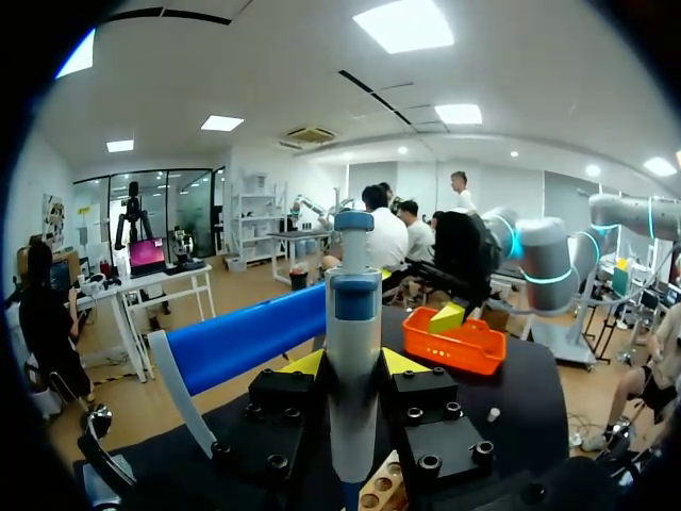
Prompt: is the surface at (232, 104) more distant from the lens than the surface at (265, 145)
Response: No.

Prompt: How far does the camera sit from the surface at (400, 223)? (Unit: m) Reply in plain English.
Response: The depth is 1.74 m.

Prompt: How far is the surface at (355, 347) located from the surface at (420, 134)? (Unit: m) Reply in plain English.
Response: I get 4.21 m.

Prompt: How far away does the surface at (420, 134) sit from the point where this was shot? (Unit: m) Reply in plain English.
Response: 3.36 m from the camera.

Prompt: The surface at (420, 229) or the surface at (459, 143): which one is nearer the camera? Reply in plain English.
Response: Going with the surface at (420, 229).

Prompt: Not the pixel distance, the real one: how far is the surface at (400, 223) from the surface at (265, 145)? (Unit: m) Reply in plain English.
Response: About 4.09 m.

